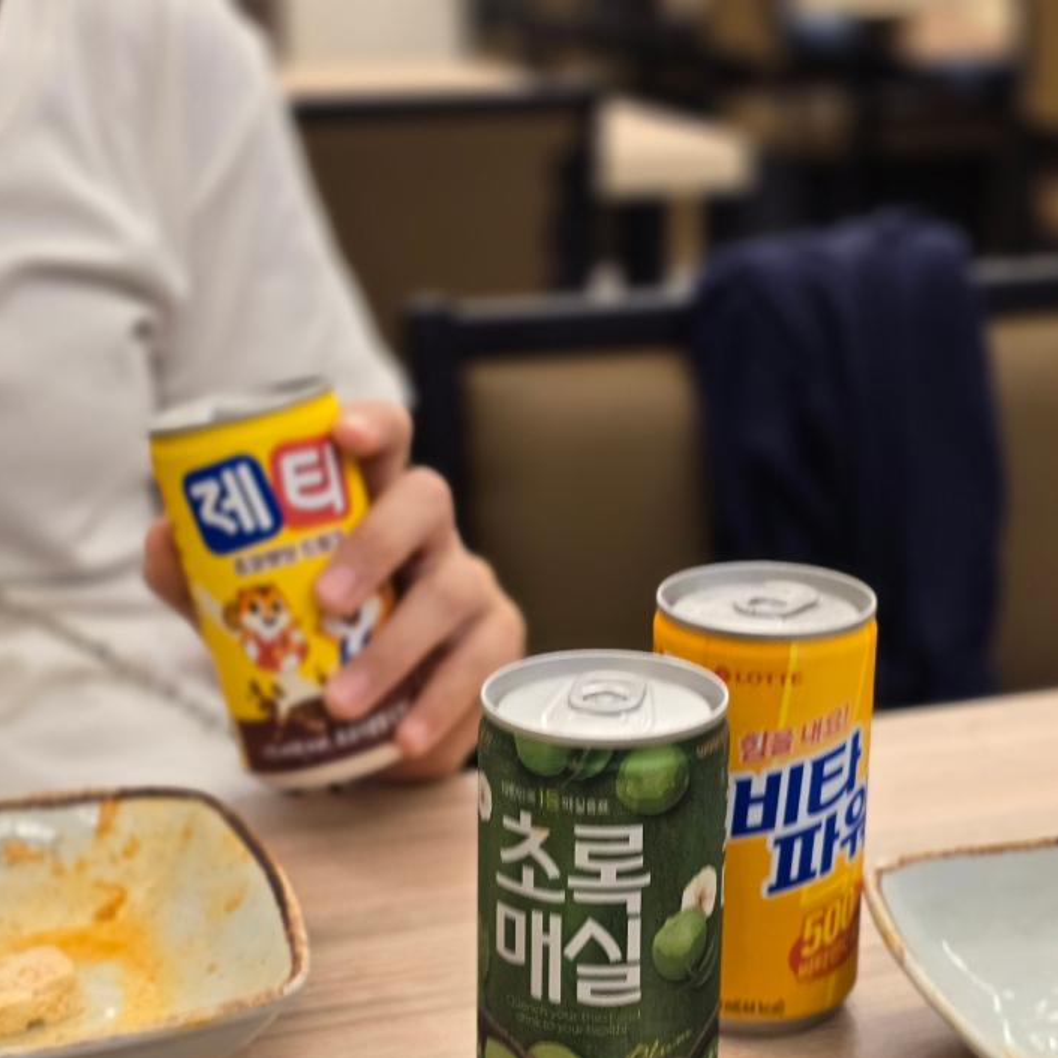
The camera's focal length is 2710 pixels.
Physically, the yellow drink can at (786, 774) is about one hundred eight millimetres in length.
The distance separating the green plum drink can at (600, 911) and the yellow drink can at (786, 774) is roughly seventy-one millimetres.
